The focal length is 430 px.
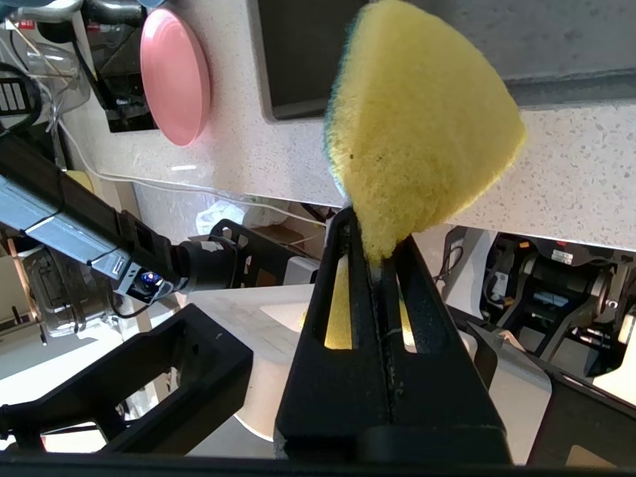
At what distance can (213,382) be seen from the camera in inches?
11.30

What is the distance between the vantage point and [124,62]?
0.93m

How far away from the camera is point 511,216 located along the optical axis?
1.141 ft

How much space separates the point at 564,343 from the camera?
3.561 ft

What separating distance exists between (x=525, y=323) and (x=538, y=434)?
67.1 cm

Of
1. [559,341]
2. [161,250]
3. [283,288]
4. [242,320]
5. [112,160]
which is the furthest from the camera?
[112,160]

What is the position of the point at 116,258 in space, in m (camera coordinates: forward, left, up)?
(0.547, 0.256, -0.025)

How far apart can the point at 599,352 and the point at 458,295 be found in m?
0.36

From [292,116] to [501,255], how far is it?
75.5 cm

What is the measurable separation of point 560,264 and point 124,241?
0.93 m

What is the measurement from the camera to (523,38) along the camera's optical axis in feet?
1.59

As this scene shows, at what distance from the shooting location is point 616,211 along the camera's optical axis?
0.953ft

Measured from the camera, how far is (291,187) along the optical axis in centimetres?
55.6

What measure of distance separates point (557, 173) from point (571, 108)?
47 mm

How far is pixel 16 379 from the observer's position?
300.4 cm

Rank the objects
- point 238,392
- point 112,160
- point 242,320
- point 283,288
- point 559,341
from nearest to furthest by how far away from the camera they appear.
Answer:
point 238,392, point 242,320, point 283,288, point 559,341, point 112,160

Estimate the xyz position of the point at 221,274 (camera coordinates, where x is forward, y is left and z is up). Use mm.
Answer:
(683, 153, -57)

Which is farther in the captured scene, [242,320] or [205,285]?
[205,285]

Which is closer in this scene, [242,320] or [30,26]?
[242,320]

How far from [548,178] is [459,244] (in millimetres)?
874

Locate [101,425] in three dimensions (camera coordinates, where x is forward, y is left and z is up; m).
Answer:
(0.308, 0.156, -0.135)

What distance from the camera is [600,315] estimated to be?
1.00 meters
